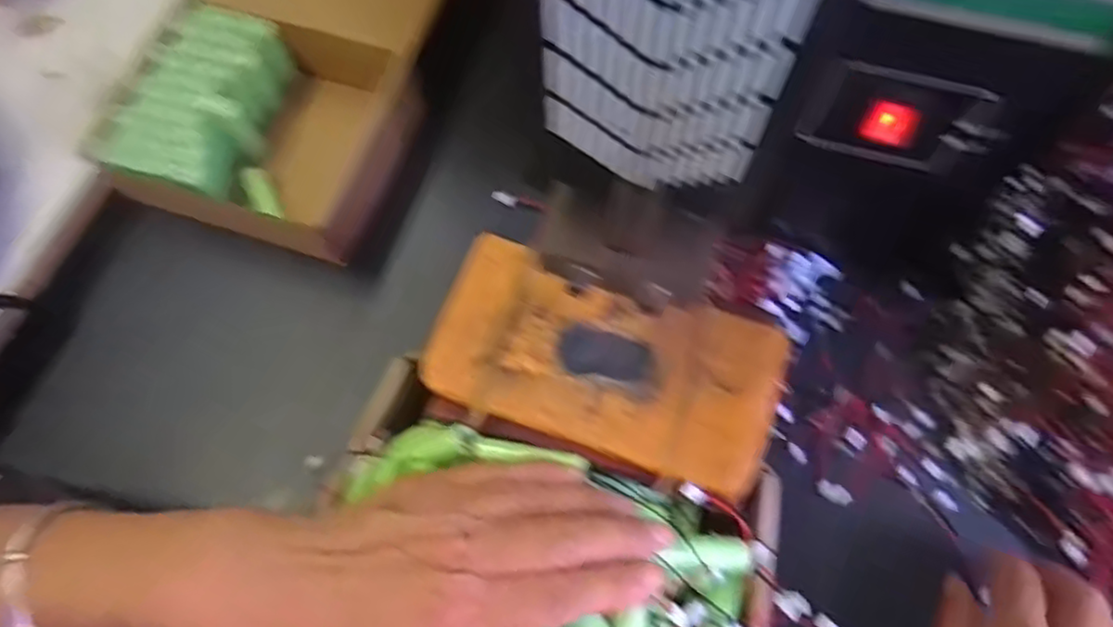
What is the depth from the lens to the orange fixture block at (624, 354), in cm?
30.1
